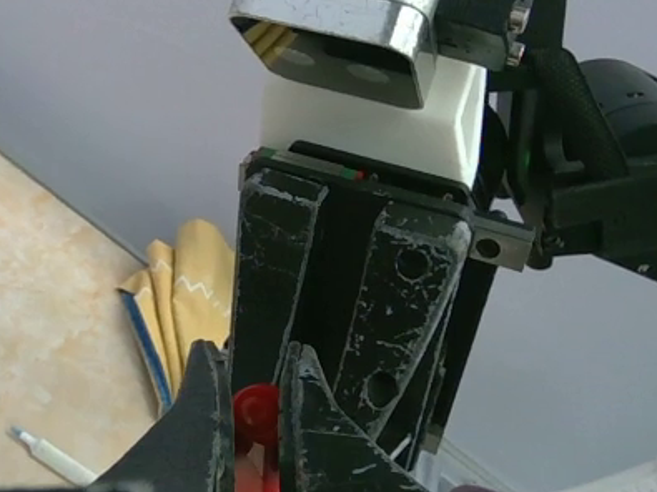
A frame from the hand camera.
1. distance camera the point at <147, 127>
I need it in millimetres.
Roughly 713 millimetres.
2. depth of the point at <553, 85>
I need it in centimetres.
24.7 centimetres.
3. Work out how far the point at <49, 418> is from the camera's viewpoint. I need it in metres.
The camera is 0.486 metres from the point at <49, 418>.
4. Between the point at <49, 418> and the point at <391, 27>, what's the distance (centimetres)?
The distance is about 43.2 centimetres.
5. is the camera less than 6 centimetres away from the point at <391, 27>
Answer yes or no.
No
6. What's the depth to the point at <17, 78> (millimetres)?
It's 719 millimetres away.
